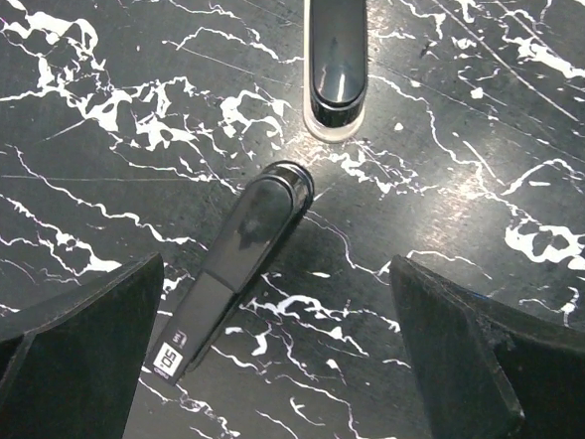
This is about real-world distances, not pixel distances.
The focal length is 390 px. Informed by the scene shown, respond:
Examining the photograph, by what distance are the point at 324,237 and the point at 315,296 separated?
3.8cm

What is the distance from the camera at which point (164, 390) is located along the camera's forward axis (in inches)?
10.45

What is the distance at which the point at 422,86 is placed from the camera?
0.763ft

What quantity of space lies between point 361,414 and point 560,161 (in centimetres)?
19.9

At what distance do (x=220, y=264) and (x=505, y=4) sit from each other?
0.22m

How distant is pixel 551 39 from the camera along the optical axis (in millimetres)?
225

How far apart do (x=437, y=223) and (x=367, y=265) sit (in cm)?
4.9

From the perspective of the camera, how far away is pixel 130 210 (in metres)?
0.26

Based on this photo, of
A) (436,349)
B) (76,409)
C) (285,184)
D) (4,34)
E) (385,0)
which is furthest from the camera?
(4,34)

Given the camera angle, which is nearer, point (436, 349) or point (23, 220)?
point (436, 349)

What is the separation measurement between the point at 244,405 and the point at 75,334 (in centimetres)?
20.4

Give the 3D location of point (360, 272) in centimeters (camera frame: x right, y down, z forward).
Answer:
(4.2, 3.3, 24.7)

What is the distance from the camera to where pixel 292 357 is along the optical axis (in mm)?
256

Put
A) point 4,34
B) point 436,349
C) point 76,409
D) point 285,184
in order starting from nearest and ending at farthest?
1. point 76,409
2. point 436,349
3. point 285,184
4. point 4,34

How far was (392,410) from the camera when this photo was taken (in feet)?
0.83

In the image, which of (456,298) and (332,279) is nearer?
(456,298)

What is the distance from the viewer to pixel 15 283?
26.7 centimetres

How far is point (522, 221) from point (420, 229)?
6.0 centimetres

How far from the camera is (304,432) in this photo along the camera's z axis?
10.25 inches

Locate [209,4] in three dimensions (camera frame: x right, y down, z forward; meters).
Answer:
(-0.052, -0.134, 0.237)

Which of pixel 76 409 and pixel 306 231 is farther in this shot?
pixel 306 231

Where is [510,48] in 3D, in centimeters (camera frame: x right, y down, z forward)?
(12.6, -10.0, 22.7)

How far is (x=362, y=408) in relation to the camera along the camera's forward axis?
0.26m
